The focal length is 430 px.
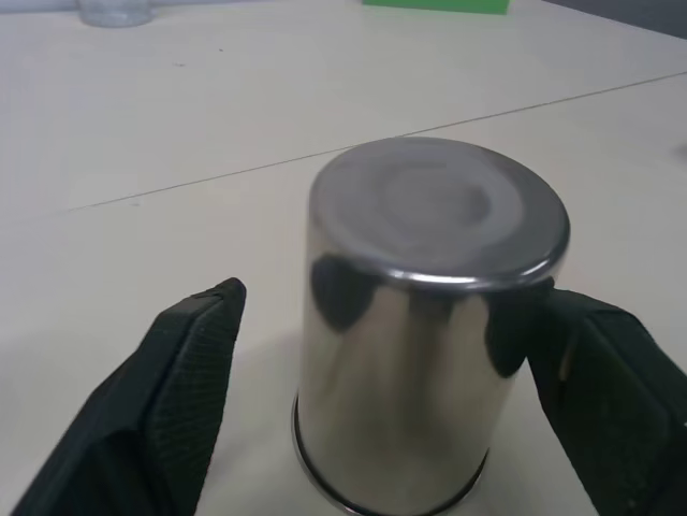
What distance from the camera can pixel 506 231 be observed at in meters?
0.077

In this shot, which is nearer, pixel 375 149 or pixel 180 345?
pixel 180 345

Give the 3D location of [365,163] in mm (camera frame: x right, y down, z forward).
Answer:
(5, -21, 94)

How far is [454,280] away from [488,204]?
24 millimetres

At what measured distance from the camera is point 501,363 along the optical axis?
0.268 ft

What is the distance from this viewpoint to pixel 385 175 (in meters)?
0.091

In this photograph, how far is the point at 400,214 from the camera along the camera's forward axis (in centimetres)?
8.1

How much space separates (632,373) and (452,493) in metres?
0.064

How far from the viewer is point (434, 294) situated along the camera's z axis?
2.68 inches

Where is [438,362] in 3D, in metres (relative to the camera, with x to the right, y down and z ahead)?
(0.017, 0.019, 0.077)

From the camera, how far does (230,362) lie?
0.088m

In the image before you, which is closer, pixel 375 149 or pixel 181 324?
pixel 181 324

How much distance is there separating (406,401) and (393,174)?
0.155 ft

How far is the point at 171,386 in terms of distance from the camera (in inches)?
2.44

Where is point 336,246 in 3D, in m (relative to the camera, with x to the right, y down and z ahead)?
(-0.001, -0.002, 0.075)

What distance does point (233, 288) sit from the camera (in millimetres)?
96

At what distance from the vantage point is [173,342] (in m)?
0.067

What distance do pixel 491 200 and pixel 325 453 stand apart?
72 mm

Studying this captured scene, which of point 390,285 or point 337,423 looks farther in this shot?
point 337,423

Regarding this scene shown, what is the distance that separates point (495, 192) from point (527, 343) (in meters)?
0.031
